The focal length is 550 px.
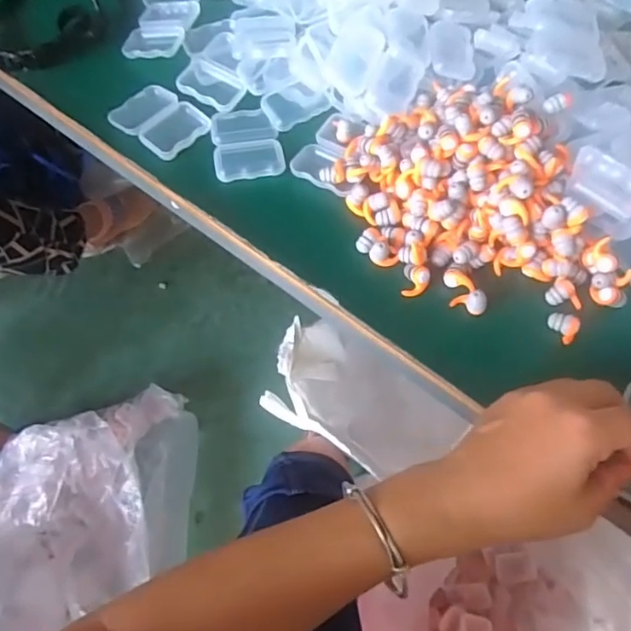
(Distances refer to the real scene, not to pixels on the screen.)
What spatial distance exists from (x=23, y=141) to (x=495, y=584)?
4.116 ft

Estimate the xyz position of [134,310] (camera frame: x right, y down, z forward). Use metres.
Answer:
(-0.393, -0.010, 1.204)

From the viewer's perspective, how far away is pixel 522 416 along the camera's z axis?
29.1 centimetres

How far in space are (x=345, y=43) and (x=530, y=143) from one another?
17.4cm

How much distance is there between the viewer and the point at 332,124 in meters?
0.46

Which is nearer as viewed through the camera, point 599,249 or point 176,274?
point 599,249

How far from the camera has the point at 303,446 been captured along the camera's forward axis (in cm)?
64.2

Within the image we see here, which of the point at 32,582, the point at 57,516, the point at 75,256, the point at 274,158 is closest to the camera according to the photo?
the point at 274,158

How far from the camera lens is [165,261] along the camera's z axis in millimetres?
1253

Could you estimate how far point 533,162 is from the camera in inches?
15.29

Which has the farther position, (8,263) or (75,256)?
(75,256)

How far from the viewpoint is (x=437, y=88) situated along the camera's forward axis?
0.46 metres

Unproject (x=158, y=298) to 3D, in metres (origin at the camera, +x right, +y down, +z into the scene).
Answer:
(-0.346, -0.038, 1.222)

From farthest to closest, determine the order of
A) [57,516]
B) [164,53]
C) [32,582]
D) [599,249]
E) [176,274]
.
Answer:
[176,274] → [57,516] → [32,582] → [164,53] → [599,249]

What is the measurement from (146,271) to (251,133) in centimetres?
83.7

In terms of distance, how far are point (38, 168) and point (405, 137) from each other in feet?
3.54

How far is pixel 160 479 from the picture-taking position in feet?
3.29

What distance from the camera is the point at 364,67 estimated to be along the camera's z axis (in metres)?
0.45

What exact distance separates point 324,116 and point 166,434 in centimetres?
73.5

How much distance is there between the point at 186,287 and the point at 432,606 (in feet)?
2.66

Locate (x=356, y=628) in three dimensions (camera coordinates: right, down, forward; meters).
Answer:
(0.039, 0.294, 0.520)

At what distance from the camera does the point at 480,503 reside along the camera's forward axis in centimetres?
27.1

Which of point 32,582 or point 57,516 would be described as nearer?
point 32,582
